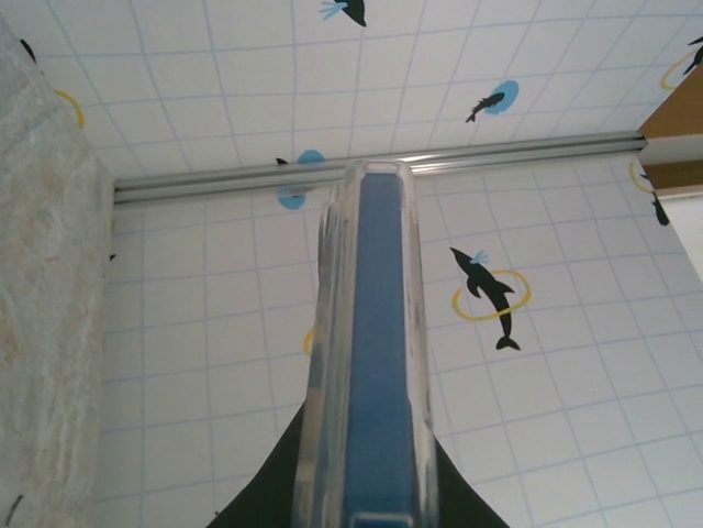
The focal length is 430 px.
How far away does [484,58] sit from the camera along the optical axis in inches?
23.66

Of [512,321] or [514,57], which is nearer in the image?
[514,57]

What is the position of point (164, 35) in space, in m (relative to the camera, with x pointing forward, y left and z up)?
(0.486, 0.212, 0.262)

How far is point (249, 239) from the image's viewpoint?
27.43 inches

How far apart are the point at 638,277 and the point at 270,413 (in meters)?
0.641

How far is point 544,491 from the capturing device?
1.895 feet

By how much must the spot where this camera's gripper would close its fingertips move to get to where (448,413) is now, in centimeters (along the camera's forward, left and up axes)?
(51.5, -13.9, -17.5)

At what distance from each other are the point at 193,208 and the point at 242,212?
0.080 m

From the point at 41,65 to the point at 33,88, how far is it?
62mm

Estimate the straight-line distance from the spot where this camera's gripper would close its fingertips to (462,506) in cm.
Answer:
4.3

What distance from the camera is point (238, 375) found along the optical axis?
60.8 centimetres

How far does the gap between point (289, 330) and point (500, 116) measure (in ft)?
1.607

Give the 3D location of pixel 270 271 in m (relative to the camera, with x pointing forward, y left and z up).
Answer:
(0.677, 0.125, -0.008)

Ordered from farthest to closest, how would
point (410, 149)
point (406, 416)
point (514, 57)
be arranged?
point (410, 149)
point (514, 57)
point (406, 416)

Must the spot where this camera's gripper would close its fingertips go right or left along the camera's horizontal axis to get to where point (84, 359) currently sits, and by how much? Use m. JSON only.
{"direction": "left", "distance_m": 0.303}

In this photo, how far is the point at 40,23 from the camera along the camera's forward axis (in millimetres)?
450

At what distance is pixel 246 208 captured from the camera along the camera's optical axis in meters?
0.719

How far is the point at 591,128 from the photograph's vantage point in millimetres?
787

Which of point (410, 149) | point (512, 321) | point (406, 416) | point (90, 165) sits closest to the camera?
point (406, 416)

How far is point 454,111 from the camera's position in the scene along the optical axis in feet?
2.248

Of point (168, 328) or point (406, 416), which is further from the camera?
point (168, 328)

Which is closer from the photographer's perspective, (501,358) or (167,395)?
(167,395)

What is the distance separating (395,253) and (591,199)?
849 millimetres

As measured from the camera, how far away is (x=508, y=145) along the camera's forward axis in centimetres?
78.0

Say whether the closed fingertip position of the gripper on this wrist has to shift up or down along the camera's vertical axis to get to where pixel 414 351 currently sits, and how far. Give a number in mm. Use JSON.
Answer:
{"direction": "up", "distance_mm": 22}

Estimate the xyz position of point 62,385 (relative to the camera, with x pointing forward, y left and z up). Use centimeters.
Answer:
(43.3, 29.3, -12.1)

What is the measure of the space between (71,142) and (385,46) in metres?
0.410
